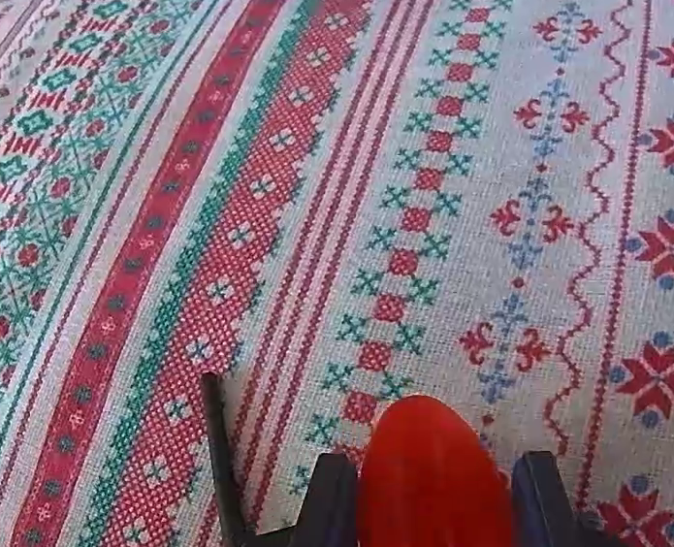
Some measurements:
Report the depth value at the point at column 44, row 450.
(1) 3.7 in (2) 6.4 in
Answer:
2
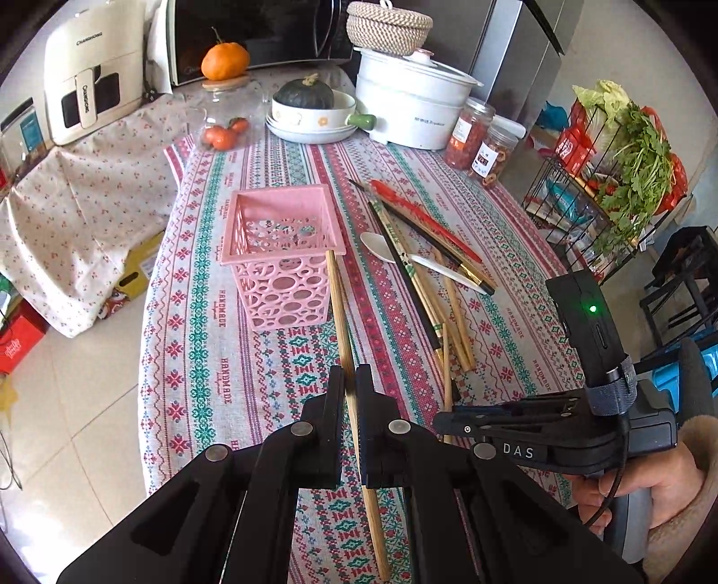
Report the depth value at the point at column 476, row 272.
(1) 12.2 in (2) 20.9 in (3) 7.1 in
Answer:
1
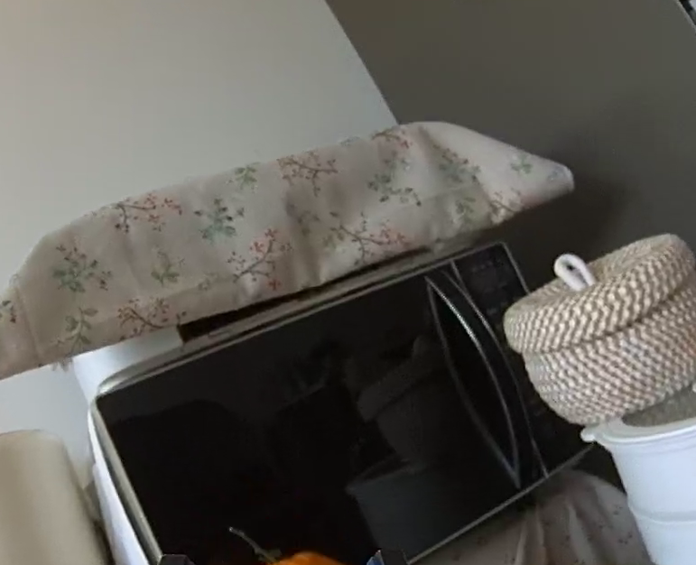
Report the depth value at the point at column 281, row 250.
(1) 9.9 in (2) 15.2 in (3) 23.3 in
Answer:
3
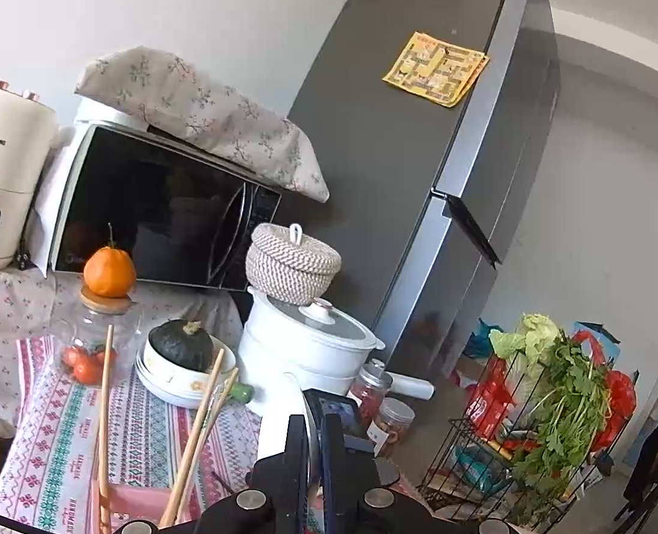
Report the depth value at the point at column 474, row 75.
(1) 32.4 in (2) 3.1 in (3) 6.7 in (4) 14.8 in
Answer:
1
